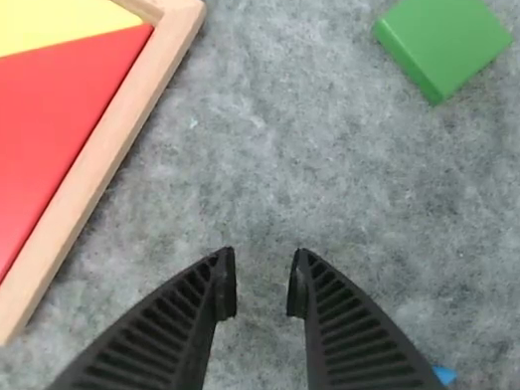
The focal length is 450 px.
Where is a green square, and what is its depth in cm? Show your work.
Location: (442, 34)
Endpoints: (402, 68), (482, 0)
Size in pixels = √((482 - 402)² + (68 - 0)²) = 105 px
True size ≈ 3.7 cm
Distance = focal length · true size / size in pixels = 450 · 3.7 / 105 = 15.9 cm
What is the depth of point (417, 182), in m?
0.156
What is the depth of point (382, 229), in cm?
15.3
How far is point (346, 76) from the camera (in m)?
0.158
